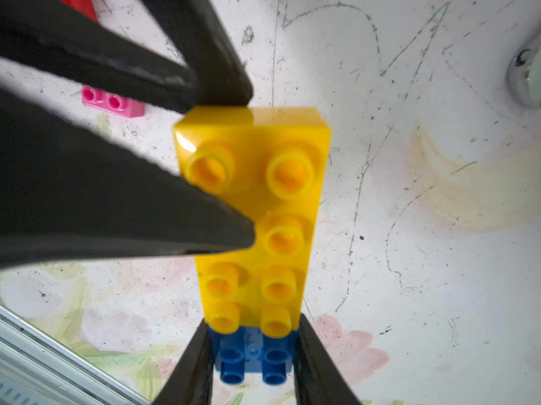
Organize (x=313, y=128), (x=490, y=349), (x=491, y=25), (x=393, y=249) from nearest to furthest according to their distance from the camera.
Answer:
(x=313, y=128) → (x=491, y=25) → (x=393, y=249) → (x=490, y=349)

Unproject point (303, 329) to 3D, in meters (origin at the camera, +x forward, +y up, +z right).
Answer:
(0.084, -0.043, 0.011)

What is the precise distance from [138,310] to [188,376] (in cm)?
20.2

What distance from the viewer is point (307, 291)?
222 millimetres

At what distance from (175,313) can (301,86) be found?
0.741ft

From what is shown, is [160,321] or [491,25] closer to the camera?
[491,25]

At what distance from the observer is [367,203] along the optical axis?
7.56 inches

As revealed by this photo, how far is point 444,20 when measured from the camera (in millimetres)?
150

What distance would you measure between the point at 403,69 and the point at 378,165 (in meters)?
0.061

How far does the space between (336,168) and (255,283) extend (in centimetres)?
13.4

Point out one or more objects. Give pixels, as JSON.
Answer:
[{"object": "yellow toy brick", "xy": [279, 203]}]

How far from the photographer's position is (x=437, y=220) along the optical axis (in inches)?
7.92

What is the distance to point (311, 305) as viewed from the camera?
22.9cm

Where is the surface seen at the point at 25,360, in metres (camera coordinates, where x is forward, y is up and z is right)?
(0.239, -0.171, -0.282)

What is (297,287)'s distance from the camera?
69 millimetres

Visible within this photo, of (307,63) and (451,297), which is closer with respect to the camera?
(307,63)

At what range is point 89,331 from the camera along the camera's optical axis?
0.230 m

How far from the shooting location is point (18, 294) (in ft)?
0.683
